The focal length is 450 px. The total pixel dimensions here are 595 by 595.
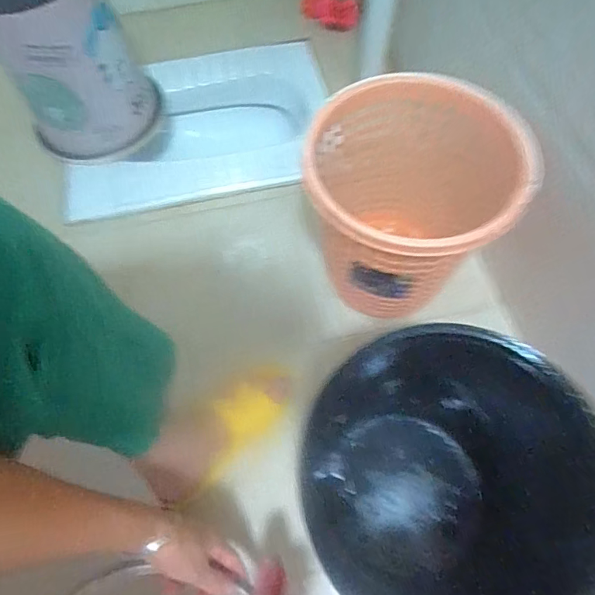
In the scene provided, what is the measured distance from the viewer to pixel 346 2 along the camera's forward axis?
3.452ft

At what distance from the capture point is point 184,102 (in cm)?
103.5

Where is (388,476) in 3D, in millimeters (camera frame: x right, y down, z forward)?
(124, 245, 611)

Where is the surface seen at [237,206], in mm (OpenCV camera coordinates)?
(-115, -174, 855)

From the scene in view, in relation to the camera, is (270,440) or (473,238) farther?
(270,440)

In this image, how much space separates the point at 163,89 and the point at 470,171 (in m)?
0.71

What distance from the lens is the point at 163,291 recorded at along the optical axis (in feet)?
2.48

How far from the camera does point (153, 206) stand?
84.8 centimetres

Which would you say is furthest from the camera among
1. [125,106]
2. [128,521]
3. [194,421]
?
[125,106]

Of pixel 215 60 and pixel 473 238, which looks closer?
pixel 473 238

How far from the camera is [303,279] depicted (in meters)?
0.73

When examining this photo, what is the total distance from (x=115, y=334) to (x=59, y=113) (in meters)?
0.58

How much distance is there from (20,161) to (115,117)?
0.948ft

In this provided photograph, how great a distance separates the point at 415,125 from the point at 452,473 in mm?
478

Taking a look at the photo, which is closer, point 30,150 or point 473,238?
point 473,238

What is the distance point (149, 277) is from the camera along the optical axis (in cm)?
78.7

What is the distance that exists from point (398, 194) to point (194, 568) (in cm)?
58.2

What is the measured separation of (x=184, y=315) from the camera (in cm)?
72.1

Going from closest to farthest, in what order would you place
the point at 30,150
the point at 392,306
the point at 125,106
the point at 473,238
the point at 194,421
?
the point at 473,238, the point at 194,421, the point at 392,306, the point at 125,106, the point at 30,150

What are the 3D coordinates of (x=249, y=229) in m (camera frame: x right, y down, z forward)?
(-0.091, -0.129, 0.843)

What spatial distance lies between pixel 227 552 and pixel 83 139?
77.4cm

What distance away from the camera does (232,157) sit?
0.91 metres

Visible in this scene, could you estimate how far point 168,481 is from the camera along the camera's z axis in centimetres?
52.5
